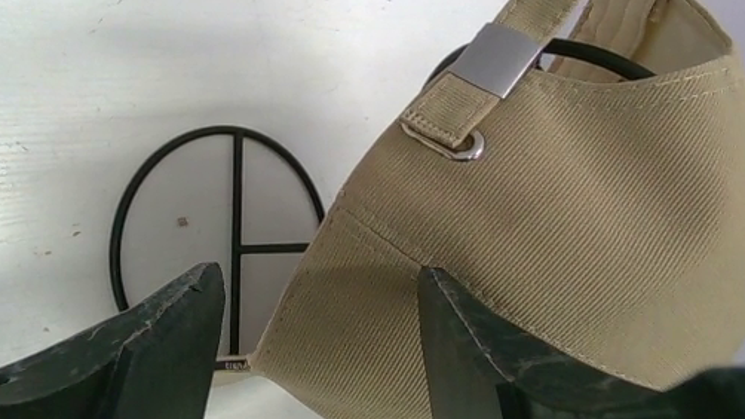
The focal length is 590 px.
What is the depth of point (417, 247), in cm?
15.2
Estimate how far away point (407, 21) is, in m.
0.450
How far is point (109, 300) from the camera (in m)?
0.284
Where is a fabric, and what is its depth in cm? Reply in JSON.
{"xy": [610, 223], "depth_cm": 14.5}
